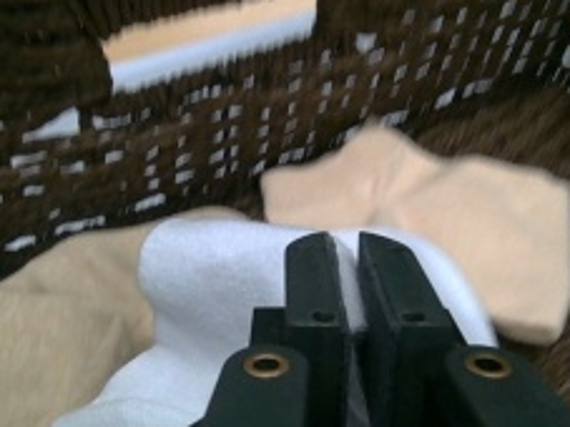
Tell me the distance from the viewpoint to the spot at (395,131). Close to 25.5cm.
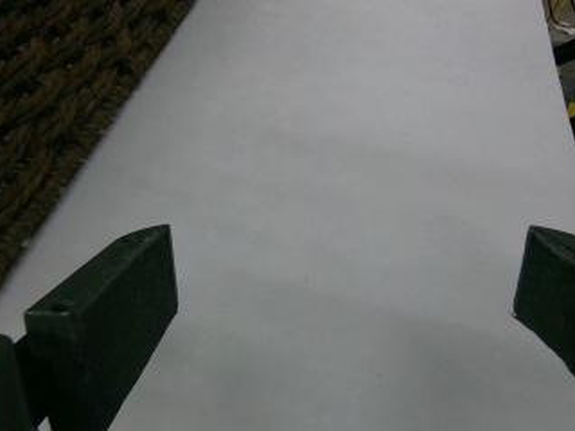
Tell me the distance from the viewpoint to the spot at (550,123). Close to 16.7cm.
